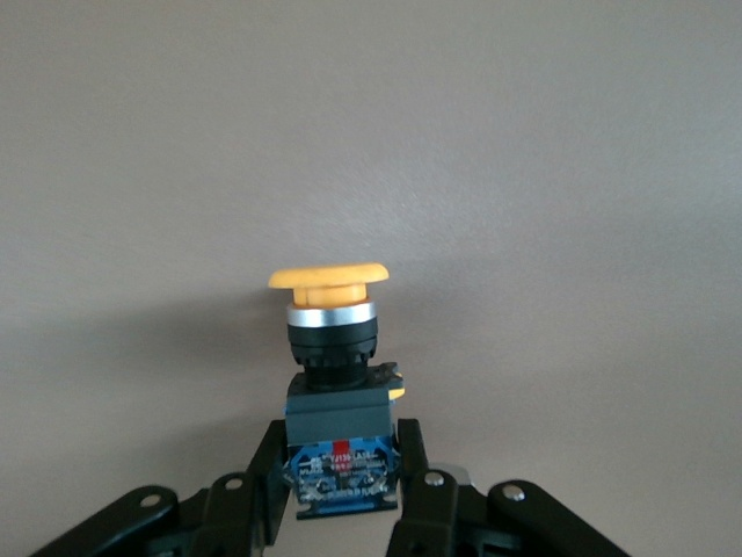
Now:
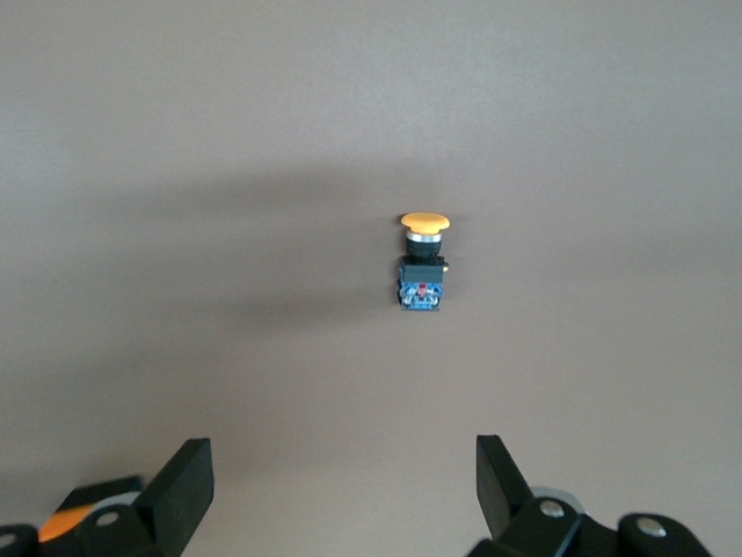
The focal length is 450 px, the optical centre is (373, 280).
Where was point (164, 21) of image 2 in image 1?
out of view
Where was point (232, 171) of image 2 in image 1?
out of view
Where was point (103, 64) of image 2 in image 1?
out of view
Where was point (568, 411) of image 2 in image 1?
out of view
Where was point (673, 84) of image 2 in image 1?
out of view
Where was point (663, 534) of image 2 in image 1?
on the gripper
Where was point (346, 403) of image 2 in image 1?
out of view
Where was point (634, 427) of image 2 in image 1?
out of view
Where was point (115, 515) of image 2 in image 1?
on the gripper
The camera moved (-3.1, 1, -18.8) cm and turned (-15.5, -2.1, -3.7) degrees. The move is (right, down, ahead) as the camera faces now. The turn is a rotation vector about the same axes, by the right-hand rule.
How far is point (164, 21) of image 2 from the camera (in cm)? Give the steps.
Match in image 1: out of view, so can't triangulate
Depth by eye ≈ 32.5 cm
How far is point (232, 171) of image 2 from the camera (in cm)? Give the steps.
Match in image 1: out of view, so can't triangulate
Depth by eye ≈ 35.8 cm
